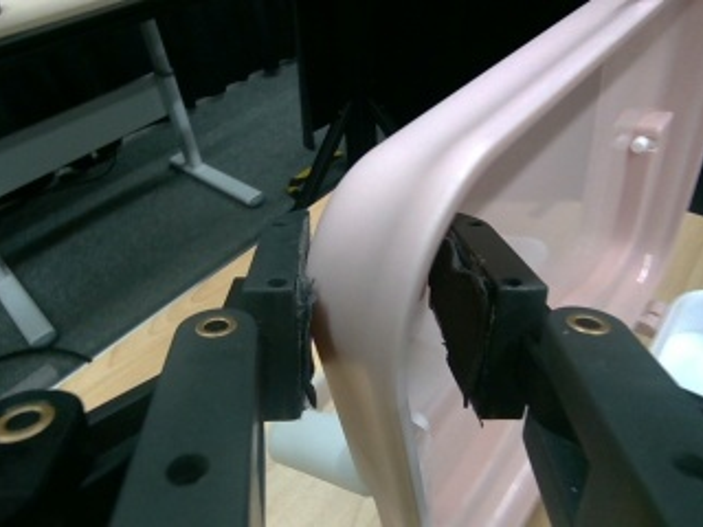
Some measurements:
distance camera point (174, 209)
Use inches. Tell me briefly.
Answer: About 67.0 inches.
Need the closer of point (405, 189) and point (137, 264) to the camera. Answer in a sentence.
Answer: Point (405, 189) is closer to the camera.
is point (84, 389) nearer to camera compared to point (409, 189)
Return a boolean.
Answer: False
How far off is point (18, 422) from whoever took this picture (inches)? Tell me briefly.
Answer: Approximately 2.3 inches.
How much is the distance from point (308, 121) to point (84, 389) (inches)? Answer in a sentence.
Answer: It's about 50.5 inches.
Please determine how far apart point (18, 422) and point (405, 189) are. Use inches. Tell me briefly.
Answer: Somewhere around 2.8 inches.
